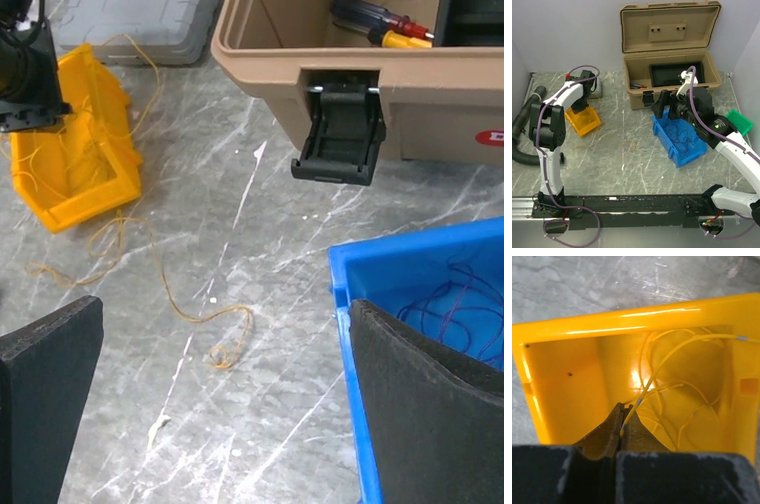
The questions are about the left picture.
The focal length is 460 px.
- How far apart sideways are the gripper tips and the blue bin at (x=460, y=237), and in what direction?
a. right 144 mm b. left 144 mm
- a
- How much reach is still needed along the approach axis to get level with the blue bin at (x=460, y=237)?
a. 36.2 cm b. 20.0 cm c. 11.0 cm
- c
